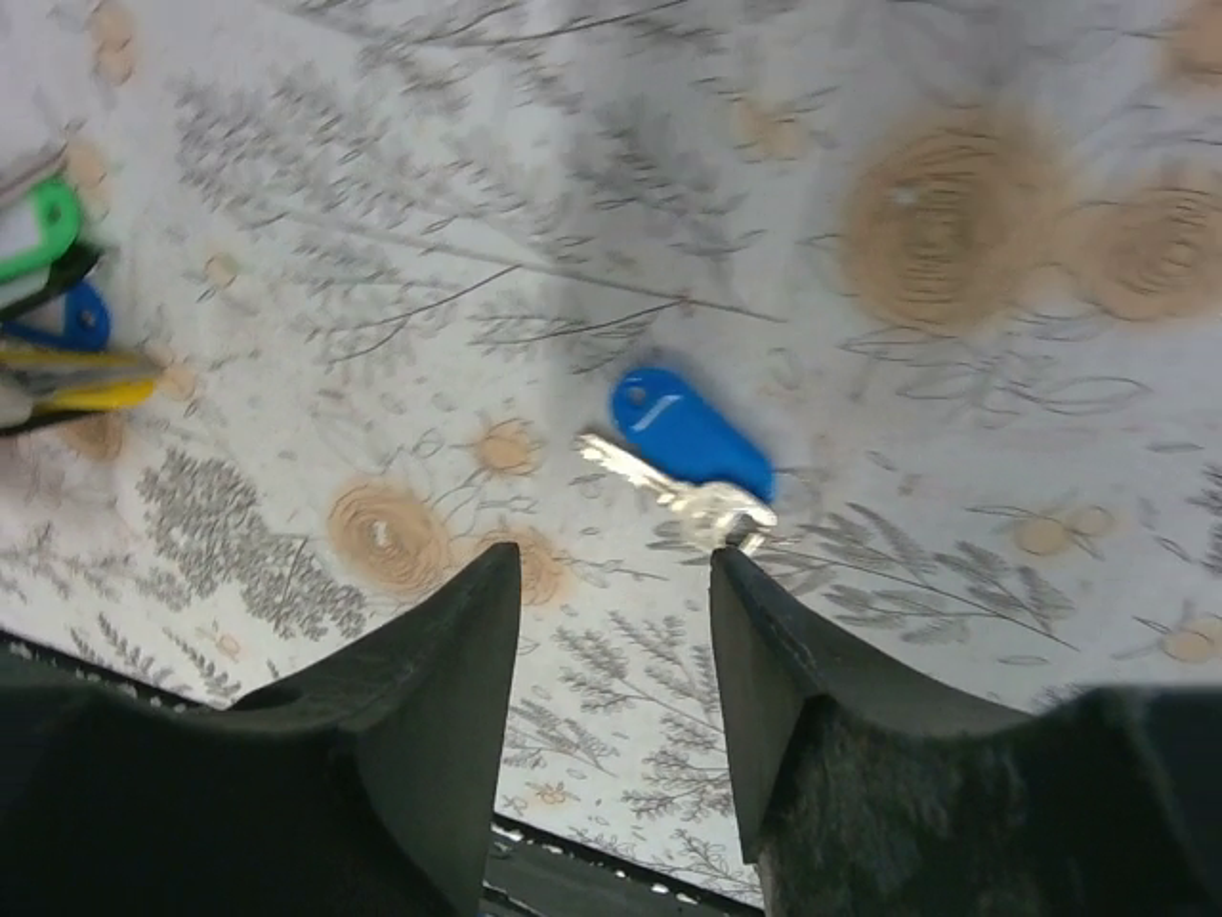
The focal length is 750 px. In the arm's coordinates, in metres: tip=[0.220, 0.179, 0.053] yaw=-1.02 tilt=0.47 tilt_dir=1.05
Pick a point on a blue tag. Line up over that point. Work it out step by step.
Blue tag: at (676, 430)
Going straight down, the gripper lands at: (660, 457)
Error right in the image ≈ 0.004 m
Error up in the image ≈ 0.008 m
Image right, in the arm's axes = (cos(yaw), sin(yaw)) = (cos(-1.02), sin(-1.02)) = (0.523, -0.852)
Image up, in the arm's axes = (-sin(yaw), cos(yaw)) = (0.852, 0.523)
Move = error right · image right + error up · image up = 0.004 · (0.523, -0.852) + 0.008 · (0.852, 0.523) = (0.009, 0.001) m
Goal = tip + move = (0.220, 0.179) + (0.009, 0.001) = (0.229, 0.180) m
Distance to move = √(0.009² + 0.001²) = 0.009 m
Lined up to begin with (within 0.02 m)? 0.009 < 0.02, so yes
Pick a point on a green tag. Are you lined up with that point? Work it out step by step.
Green tag: at (41, 224)
Going straight down, the gripper lands at: (660, 457)
Error right in the image ≈ -0.167 m
Error up in the image ≈ 0.055 m
Image right, in the arm's axes = (cos(yaw), sin(yaw)) = (cos(-1.02), sin(-1.02)) = (0.523, -0.852)
Image up, in the arm's axes = (-sin(yaw), cos(yaw)) = (0.852, 0.523)
Move = error right · image right + error up · image up = -0.167 · (0.523, -0.852) + 0.055 · (0.852, 0.523) = (-0.040, 0.171) m
Goal = tip + move = (0.220, 0.179) + (-0.040, 0.171) = (0.180, 0.350) m
Distance to move = √((-0.040)² + 0.171²) = 0.176 m
Lined up (within 0.02 m)? 0.176 ≥ 0.02, so no
